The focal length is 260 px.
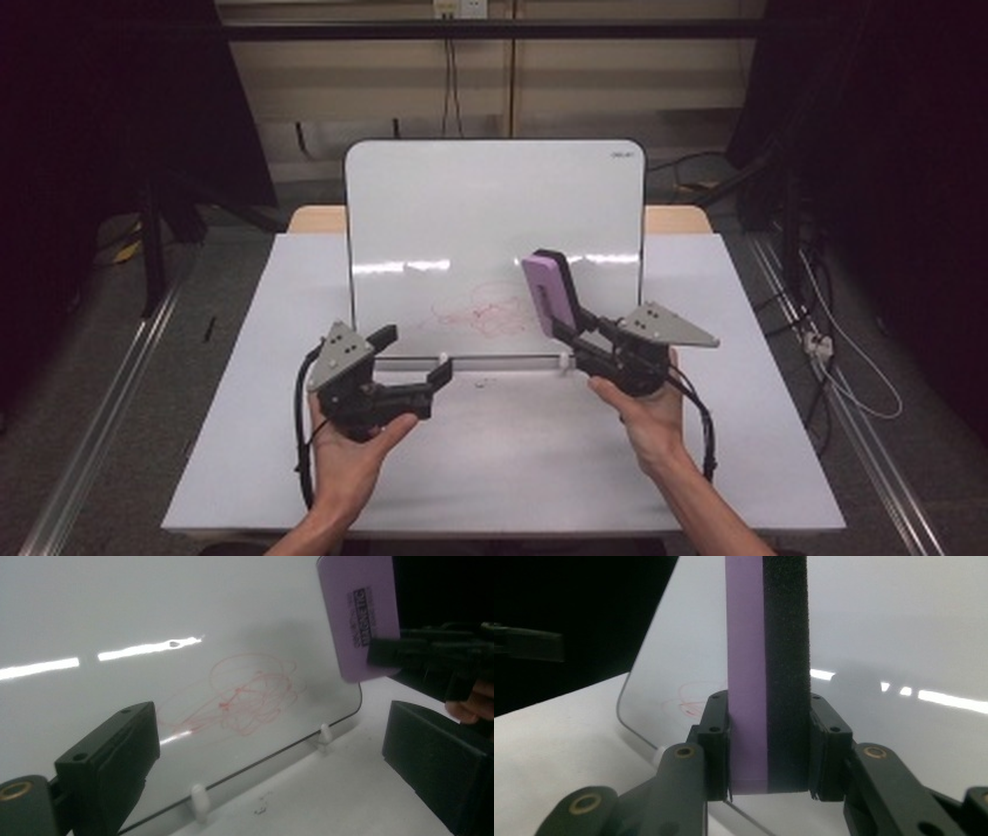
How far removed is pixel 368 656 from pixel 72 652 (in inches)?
8.83

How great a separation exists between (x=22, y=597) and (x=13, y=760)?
10.3 centimetres

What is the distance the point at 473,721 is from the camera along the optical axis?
0.755ft

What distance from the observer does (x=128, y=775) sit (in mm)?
71

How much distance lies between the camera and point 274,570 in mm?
301

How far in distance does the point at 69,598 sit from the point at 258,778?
0.225 meters

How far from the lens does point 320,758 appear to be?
0.997 feet

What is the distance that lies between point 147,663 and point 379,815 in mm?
259

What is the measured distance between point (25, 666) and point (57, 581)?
0.064 metres

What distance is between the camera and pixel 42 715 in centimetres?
16.2

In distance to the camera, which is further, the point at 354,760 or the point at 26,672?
the point at 354,760

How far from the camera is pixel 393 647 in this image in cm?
19.9

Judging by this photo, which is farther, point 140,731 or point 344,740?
point 344,740

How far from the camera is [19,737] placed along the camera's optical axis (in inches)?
6.07

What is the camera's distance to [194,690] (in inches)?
8.78

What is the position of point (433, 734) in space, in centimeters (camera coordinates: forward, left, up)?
(7.4, -5.4, -1.1)

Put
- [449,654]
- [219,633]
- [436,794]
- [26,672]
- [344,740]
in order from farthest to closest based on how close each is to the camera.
[344,740]
[219,633]
[449,654]
[26,672]
[436,794]

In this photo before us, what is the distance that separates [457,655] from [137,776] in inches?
8.51

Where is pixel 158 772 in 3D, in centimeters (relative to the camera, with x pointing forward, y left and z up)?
(19.6, 6.8, -5.9)

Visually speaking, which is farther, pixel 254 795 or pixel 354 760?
pixel 354 760

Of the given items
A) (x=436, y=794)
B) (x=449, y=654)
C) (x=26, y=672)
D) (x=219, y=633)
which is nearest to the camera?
(x=436, y=794)

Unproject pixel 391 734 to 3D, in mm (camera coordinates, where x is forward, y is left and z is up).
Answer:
(90, -52, -14)

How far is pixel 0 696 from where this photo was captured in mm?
152
